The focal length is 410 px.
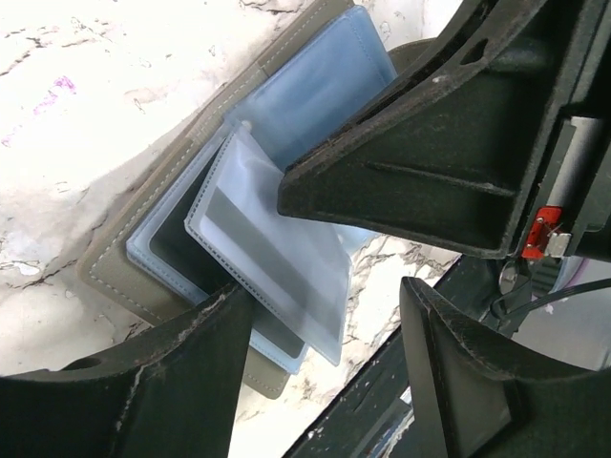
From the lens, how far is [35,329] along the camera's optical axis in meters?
0.141

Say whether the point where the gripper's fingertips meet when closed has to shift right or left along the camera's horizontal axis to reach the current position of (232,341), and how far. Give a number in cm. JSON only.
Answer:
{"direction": "left", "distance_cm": 2.9}

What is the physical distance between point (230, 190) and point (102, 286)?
0.159ft

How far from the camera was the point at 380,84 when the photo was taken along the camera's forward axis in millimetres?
182

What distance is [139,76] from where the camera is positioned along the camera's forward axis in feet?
0.477

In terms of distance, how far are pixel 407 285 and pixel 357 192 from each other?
0.035m

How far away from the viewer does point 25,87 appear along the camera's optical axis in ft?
0.421

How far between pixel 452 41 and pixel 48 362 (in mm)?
171

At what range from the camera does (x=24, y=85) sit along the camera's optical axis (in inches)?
5.04

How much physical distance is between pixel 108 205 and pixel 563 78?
14.5cm

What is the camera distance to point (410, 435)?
0.289 metres

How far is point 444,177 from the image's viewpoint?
0.129 m

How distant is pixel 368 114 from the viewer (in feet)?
0.478

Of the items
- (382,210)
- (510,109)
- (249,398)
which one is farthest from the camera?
(249,398)

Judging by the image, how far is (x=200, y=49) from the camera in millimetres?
156

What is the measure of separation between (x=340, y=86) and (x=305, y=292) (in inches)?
3.43

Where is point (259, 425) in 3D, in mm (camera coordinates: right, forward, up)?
(-22, 205, -97)

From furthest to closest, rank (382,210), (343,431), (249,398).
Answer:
(343,431), (249,398), (382,210)

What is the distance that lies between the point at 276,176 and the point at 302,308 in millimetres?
53

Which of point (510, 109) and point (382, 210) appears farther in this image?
point (382, 210)

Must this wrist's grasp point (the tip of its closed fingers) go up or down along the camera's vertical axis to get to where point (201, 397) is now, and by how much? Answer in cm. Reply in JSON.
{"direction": "down", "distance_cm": 1.7}

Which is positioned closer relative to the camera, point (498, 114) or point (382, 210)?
point (498, 114)

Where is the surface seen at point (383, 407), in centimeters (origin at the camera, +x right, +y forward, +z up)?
(5.2, 26.8, -11.9)

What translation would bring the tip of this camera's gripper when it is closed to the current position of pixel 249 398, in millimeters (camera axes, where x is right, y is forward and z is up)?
(-35, 50, -60)

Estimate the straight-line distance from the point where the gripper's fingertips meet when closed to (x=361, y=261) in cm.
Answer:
8.3

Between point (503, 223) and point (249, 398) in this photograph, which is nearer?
point (503, 223)

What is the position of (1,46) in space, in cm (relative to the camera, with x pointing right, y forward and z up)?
(-8.4, 12.4, 5.1)
